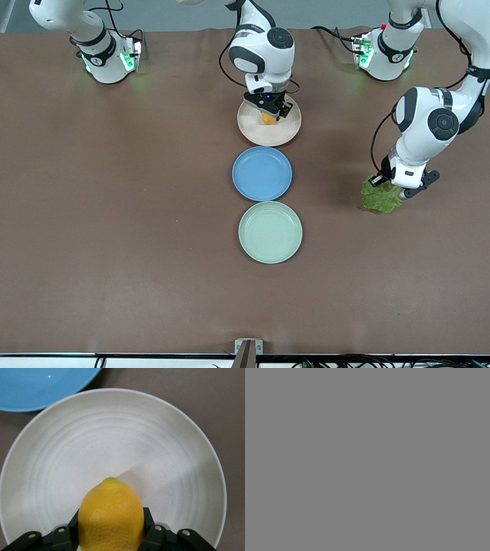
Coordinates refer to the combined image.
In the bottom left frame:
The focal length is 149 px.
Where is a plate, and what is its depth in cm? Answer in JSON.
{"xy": [115, 436], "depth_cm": 16.2}
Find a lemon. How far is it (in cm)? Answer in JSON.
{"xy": [111, 516], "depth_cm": 11.2}
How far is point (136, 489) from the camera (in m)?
0.17
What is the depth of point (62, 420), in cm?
14.6
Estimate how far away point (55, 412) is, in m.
0.14
